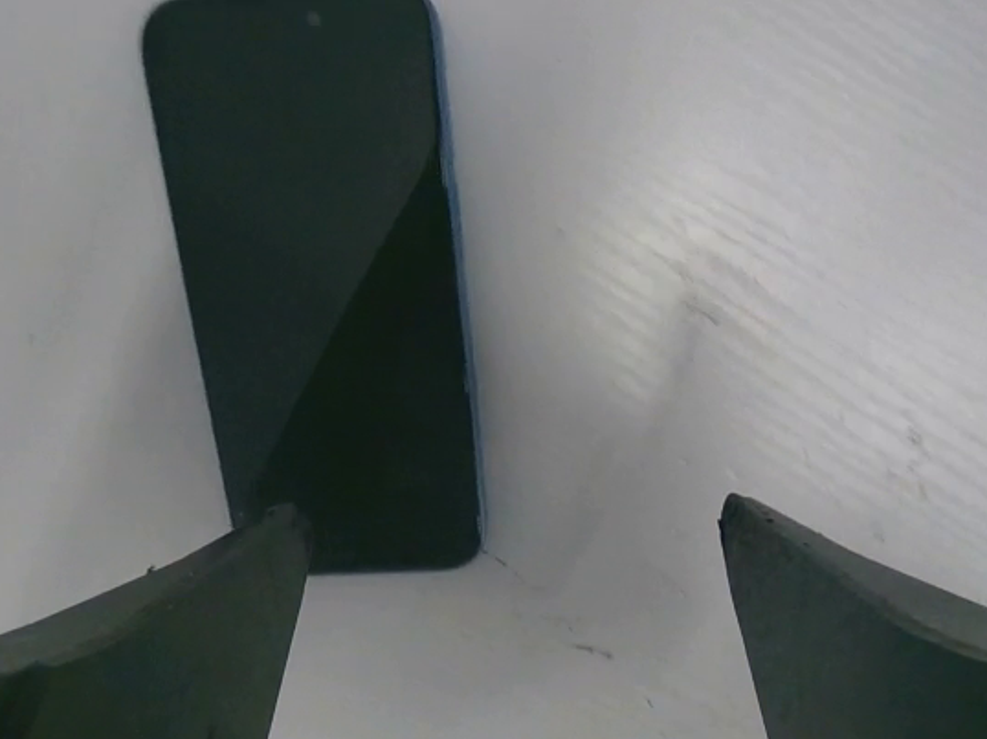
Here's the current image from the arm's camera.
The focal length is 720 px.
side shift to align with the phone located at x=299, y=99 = 5 centimeters left
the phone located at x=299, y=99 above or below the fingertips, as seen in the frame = above
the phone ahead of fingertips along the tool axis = 9 centimeters
